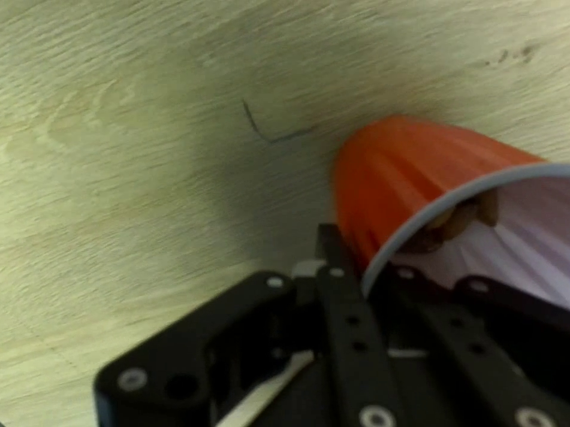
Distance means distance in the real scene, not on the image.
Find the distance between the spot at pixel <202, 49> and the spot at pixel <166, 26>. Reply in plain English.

approx 19 mm

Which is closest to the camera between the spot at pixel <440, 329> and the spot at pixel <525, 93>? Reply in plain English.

Pretty sure it's the spot at pixel <440, 329>.

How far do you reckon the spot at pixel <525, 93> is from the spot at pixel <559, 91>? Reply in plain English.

About 16 mm.

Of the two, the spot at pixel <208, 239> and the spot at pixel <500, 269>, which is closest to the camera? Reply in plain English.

Closer: the spot at pixel <500, 269>

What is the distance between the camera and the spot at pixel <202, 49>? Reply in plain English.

That's 206 mm.

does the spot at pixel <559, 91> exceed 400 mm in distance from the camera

no

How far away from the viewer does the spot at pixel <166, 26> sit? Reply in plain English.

I'd say 201 mm.

